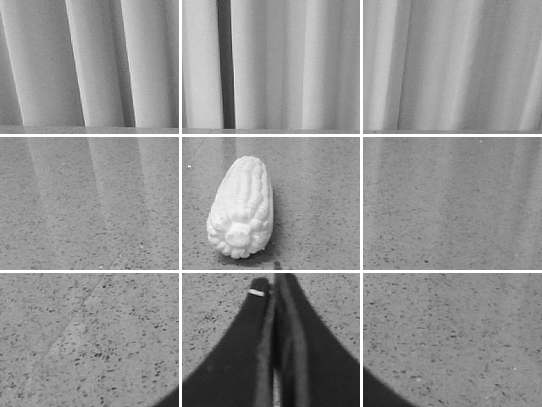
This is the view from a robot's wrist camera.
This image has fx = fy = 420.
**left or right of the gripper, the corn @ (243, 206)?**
left

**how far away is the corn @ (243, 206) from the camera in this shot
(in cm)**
30

